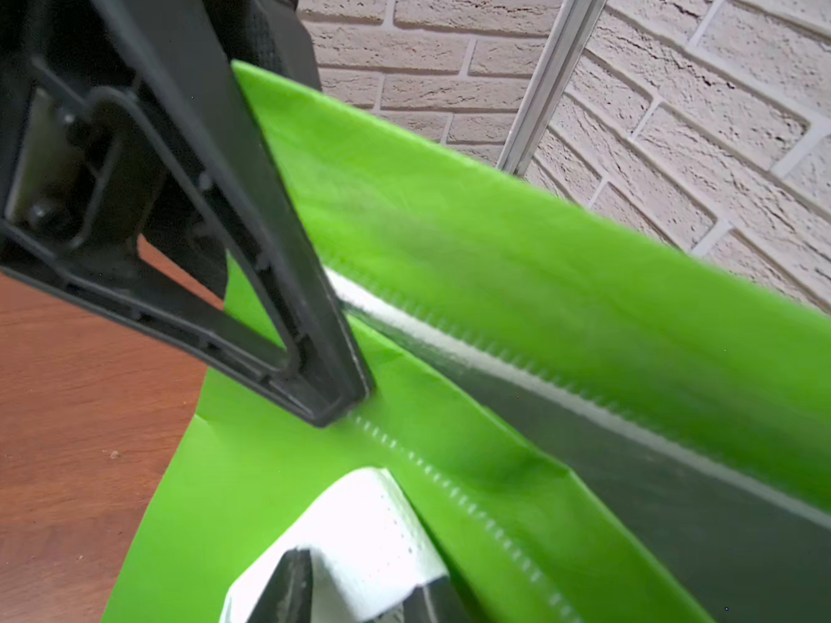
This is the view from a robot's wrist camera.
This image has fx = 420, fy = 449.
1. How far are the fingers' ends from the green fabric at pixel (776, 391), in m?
0.081m
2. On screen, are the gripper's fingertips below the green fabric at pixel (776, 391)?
yes
